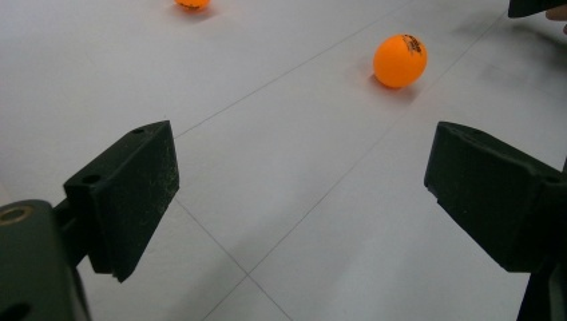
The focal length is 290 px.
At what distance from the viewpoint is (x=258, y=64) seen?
9.31 inches

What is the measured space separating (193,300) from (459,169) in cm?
11.4

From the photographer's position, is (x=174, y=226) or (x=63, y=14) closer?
(x=174, y=226)

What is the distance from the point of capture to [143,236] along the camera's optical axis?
0.248 feet

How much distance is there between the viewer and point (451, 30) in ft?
1.075

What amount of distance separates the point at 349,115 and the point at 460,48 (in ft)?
0.605

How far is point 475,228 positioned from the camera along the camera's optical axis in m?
0.076

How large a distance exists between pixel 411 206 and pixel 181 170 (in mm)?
135

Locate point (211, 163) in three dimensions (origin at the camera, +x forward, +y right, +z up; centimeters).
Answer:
(17.0, -4.1, -0.2)

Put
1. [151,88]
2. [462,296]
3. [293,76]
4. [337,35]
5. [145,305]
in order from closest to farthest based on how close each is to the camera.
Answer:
[145,305], [462,296], [151,88], [293,76], [337,35]

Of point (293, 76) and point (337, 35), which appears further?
point (337, 35)

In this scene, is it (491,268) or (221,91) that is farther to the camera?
(221,91)

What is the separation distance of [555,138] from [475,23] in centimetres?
19.2

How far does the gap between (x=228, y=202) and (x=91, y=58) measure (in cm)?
16.2

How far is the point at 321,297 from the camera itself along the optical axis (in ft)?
0.435

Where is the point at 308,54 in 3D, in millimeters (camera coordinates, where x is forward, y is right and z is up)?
(255, 23, 94)

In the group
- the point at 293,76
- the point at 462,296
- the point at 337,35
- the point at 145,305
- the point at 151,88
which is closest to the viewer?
the point at 145,305

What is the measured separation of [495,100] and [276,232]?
0.232 metres

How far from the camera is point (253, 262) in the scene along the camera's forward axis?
0.138 metres

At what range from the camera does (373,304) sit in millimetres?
134

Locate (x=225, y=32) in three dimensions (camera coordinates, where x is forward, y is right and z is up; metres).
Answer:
(0.260, -0.051, 0.115)

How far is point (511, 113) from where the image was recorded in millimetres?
242

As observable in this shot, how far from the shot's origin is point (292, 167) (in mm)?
176
